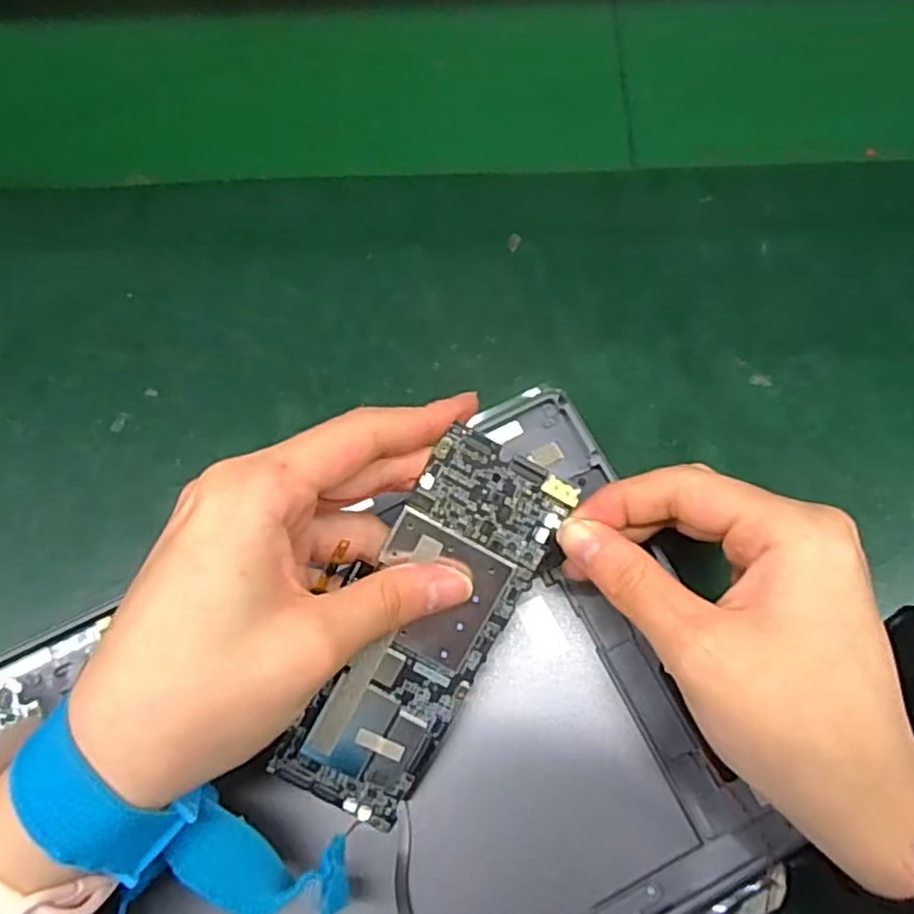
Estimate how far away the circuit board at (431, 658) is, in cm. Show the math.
Endpoints: (528, 457), (336, 807)
Real size ≈ 12.3 cm
Size in the image = √((528 - 336)² + (807 - 457)²) = 399 px
Focal length ≈ 700 px
Depth = focal length · real size / size in the image = 700 · 12.3 / 399 = 21.6 cm
